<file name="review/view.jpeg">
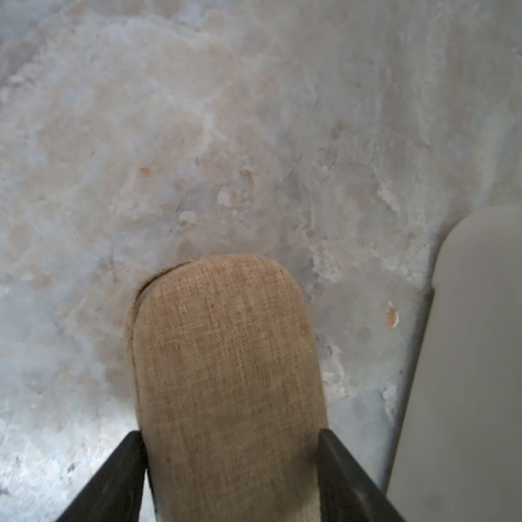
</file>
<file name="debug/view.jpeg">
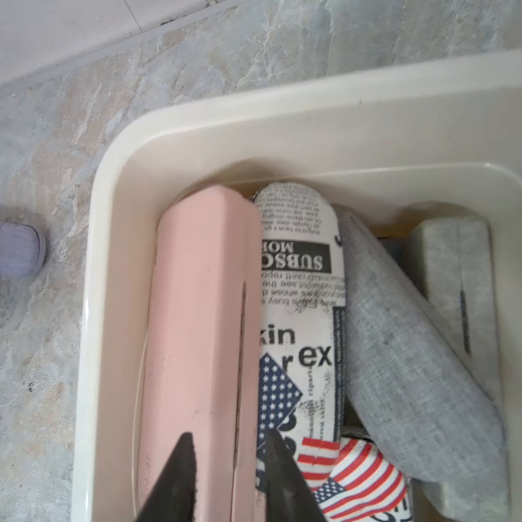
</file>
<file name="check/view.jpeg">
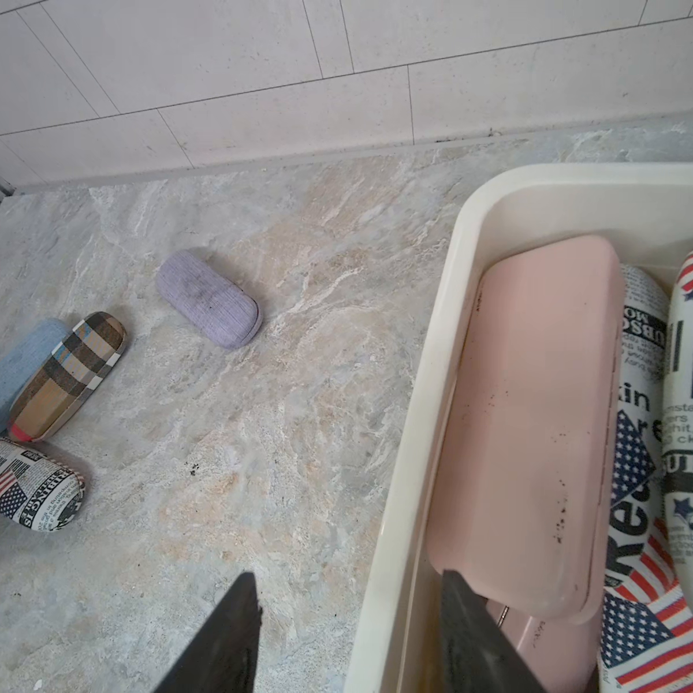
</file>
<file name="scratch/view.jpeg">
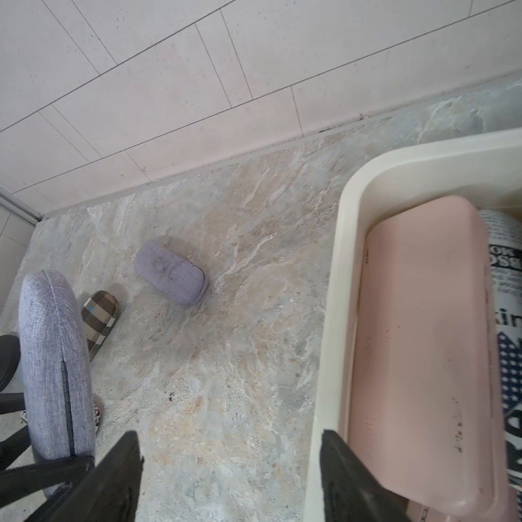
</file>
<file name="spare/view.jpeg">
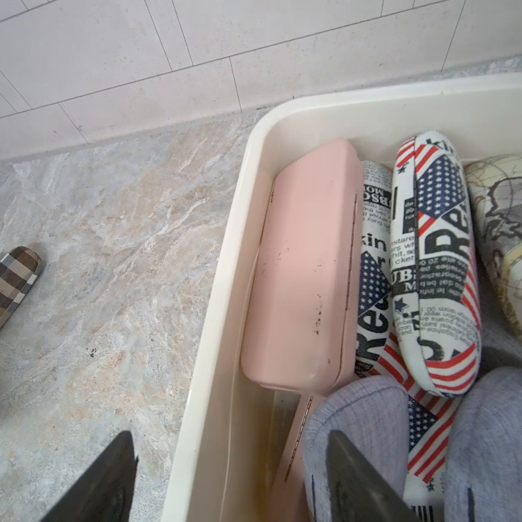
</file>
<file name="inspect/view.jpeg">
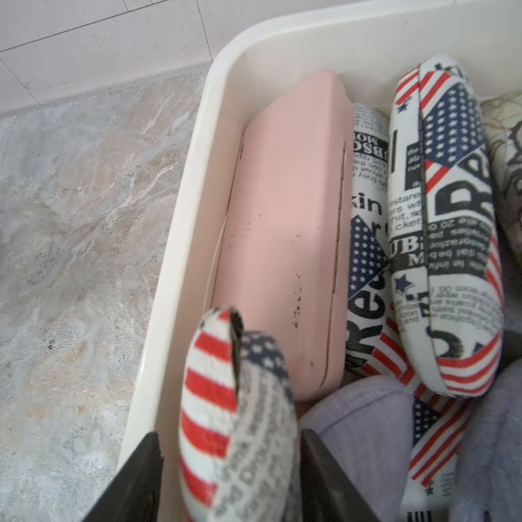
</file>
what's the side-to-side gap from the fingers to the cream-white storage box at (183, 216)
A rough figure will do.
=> left: 23 mm
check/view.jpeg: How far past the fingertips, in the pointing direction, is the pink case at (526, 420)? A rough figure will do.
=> roughly 83 mm
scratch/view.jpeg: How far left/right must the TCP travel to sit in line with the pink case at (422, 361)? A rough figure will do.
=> right: 107 mm
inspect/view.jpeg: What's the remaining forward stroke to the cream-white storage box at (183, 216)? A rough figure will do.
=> roughly 84 mm
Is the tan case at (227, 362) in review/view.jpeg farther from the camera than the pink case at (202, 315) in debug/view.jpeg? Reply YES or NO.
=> NO
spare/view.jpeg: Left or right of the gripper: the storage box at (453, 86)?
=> right
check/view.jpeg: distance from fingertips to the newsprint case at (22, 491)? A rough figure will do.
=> roughly 449 mm
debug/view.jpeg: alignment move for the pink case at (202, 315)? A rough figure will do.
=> left: 12 mm; up: 12 mm
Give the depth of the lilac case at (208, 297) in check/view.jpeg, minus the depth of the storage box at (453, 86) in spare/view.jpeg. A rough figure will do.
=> 231 mm
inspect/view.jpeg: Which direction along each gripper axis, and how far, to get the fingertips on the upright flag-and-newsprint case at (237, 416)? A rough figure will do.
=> right: 2 mm; up: 29 mm; back: 14 mm
